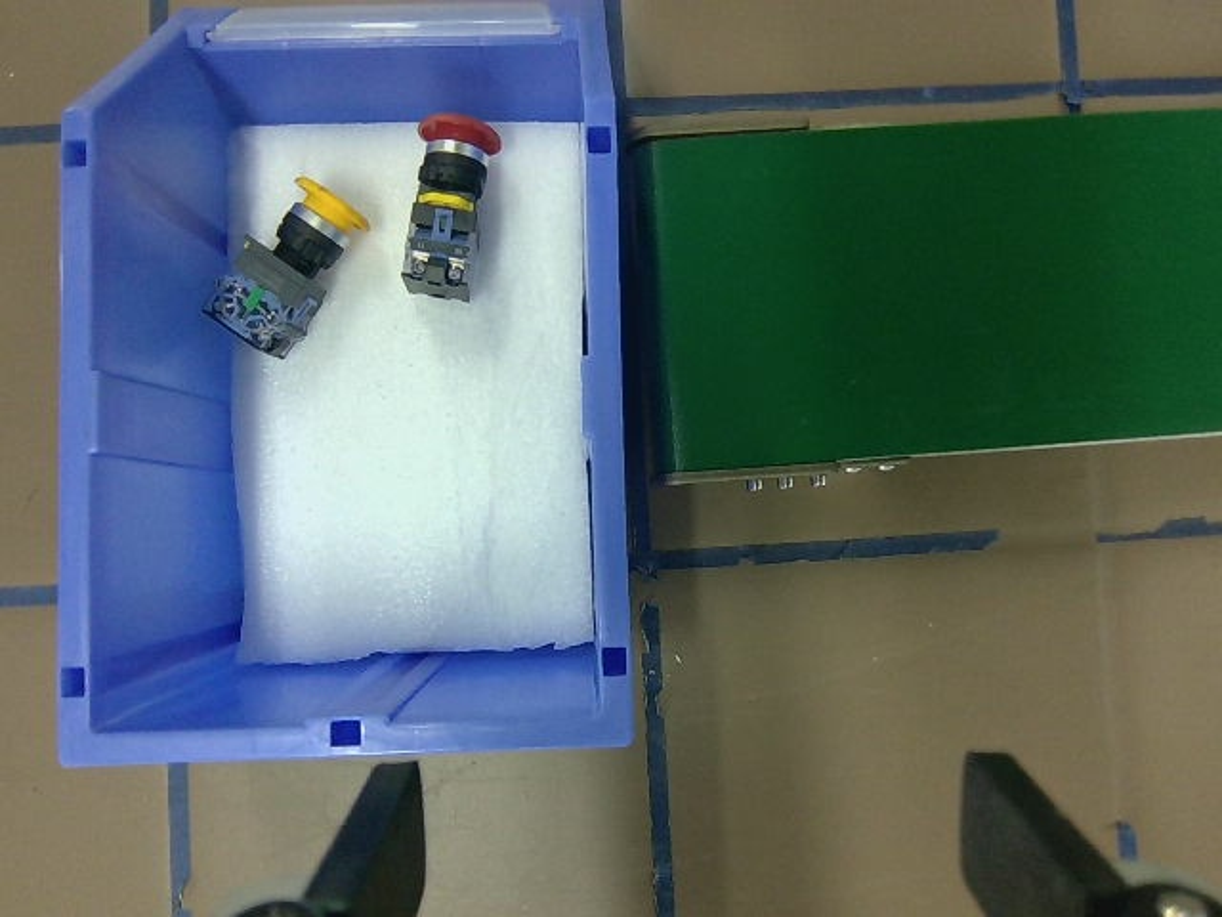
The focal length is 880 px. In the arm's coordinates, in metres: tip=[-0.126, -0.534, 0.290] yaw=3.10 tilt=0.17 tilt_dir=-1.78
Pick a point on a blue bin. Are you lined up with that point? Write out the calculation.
Blue bin: pixel (155, 688)
Going straight down, the gripper lands at: (639, 651)
Error right in the picture ≈ -0.185 m
Error up in the picture ≈ -0.017 m
Picture right, in the arm's axes = (cos(yaw), sin(yaw)) = (cos(3.10), sin(3.10)) = (-0.999, 0.042)
Picture up, in the arm's axes = (-sin(yaw), cos(yaw)) = (-0.042, -0.999)
Move = error right · picture right + error up · picture up = -0.185 · (-0.999, 0.042) + (-0.017) · (-0.042, -0.999) = (0.186, 0.009) m
Goal = tip + move = (-0.126, -0.534) + (0.186, 0.009) = (0.060, -0.525) m
Length of the move = √(0.186² + 0.009²) = 0.186 m
Lined up (within 0.02 m)? 0.186 ≥ 0.02, so no
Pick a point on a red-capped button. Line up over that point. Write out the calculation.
Red-capped button: pixel (447, 125)
Going straight down, the gripper lands at: (639, 651)
Error right in the picture ≈ -0.080 m
Error up in the picture ≈ 0.226 m
Picture right, in the arm's axes = (cos(yaw), sin(yaw)) = (cos(3.10), sin(3.10)) = (-0.999, 0.042)
Picture up, in the arm's axes = (-sin(yaw), cos(yaw)) = (-0.042, -0.999)
Move = error right · picture right + error up · picture up = -0.080 · (-0.999, 0.042) + 0.226 · (-0.042, -0.999) = (0.070, -0.229) m
Goal = tip + move = (-0.126, -0.534) + (0.070, -0.229) = (-0.056, -0.763) m
Length of the move = √(0.070² + (-0.229)²) = 0.239 m
Lined up before the move (within 0.02 m)? 0.239 ≥ 0.02, so no
